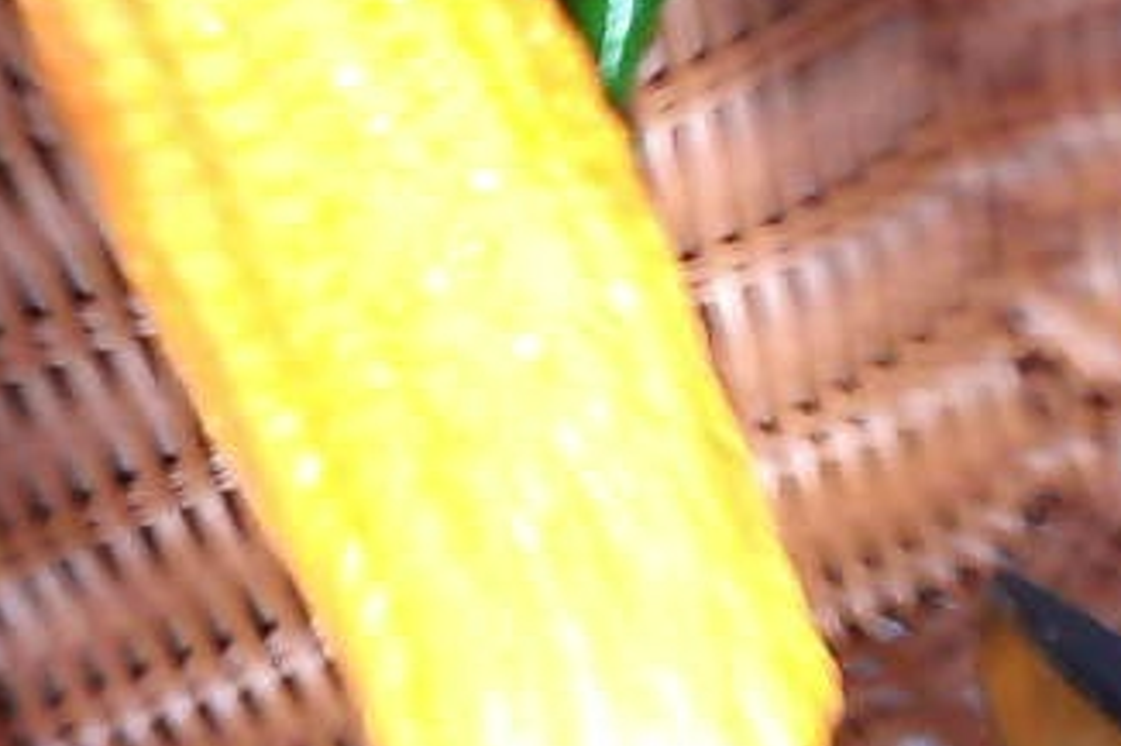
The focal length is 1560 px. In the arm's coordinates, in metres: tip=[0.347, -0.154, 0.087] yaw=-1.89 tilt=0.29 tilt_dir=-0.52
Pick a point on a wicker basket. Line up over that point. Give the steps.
Wicker basket: pixel (1102, 132)
Going straight down, the gripper lands at: (493, 617)
Offset right in the picture: about 0.067 m
Offset up in the picture: about 0.038 m
Picture right, in the arm's axes = (cos(yaw), sin(yaw)) = (cos(-1.89), sin(-1.89)) = (-0.314, -0.949)
Picture up, in the arm's axes = (-sin(yaw), cos(yaw)) = (0.949, -0.314)
Move = offset right * picture right + offset up * picture up = 0.067 * (-0.314, -0.949) + 0.038 * (0.949, -0.314) = (0.015, -0.076) m
New position = tip + move = (0.347, -0.154) + (0.015, -0.076) = (0.362, -0.230) m
Distance to move = sqrt(0.015^2 + (-0.076)^2) = 0.077 m
Lined up already (within 0.02 m)? 0.077 >= 0.02, so no
